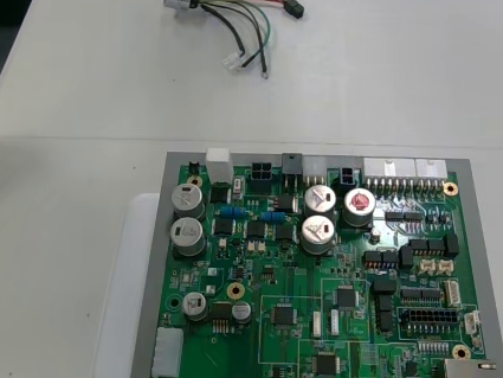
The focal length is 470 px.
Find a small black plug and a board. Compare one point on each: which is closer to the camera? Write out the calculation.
Small black plug: pixel (295, 8), depth ≈ 56.1 cm
Board: pixel (401, 306), depth ≈ 25.0 cm
Depths: 25.0 < 56.1
Answer: board
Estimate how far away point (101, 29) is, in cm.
56.4
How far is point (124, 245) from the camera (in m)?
0.30
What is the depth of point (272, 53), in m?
0.54
